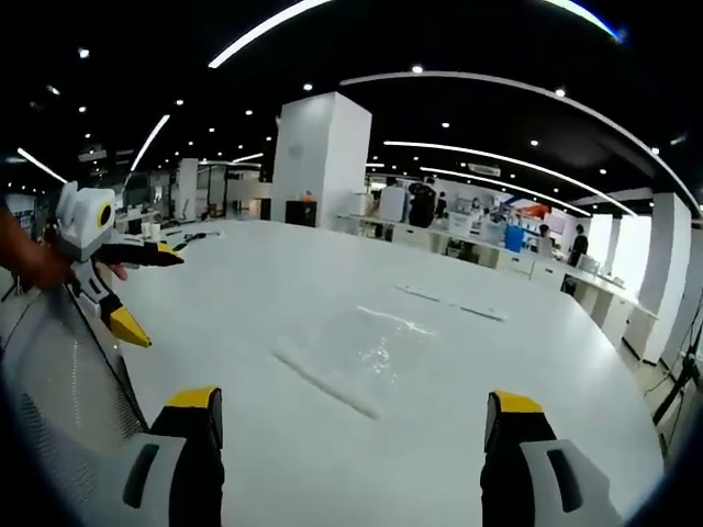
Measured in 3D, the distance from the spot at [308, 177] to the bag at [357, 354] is 270 cm.
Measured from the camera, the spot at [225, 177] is 514 cm away.
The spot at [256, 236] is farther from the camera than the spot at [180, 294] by 65 cm.
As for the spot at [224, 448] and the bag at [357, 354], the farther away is the bag at [357, 354].
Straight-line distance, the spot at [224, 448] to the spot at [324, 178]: 271 cm.
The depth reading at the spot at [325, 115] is 229 cm.
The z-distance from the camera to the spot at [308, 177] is 258 cm.
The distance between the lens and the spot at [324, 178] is 248 cm.
